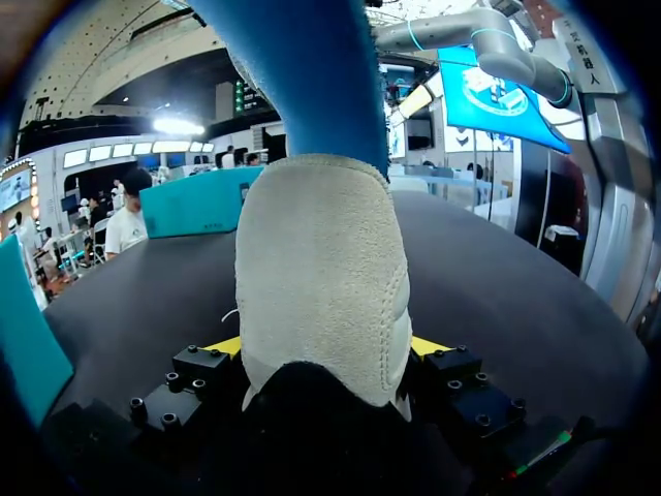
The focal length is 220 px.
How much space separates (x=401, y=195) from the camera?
0.817 m

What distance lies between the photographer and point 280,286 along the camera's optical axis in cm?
7.0

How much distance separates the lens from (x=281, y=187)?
7.3 centimetres

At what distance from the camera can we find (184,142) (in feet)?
16.057

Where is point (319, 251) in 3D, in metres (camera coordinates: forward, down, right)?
(0.069, 0.000, -0.003)

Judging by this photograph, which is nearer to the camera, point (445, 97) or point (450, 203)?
point (450, 203)

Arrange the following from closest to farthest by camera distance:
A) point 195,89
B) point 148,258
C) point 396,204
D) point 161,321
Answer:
point 161,321, point 148,258, point 396,204, point 195,89

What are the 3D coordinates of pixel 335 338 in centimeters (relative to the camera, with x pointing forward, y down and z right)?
(6.4, 2.6, 0.2)

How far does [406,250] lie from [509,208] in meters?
2.009

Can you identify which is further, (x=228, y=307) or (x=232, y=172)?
(x=232, y=172)

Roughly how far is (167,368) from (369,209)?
0.177 m

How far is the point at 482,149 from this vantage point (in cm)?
268.4

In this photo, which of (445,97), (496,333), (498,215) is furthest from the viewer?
(498,215)

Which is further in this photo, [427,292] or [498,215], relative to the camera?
[498,215]

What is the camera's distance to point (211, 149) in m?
5.564

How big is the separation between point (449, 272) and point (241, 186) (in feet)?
1.565

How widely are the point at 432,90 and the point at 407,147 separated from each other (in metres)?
1.747

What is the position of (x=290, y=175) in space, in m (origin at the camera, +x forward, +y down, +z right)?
(0.073, -0.027, -0.013)

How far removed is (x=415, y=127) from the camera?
4.692m

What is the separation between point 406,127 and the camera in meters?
4.716

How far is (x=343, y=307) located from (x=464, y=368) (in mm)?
56

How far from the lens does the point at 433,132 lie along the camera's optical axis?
438.5cm

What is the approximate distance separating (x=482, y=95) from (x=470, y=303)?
1.529 m
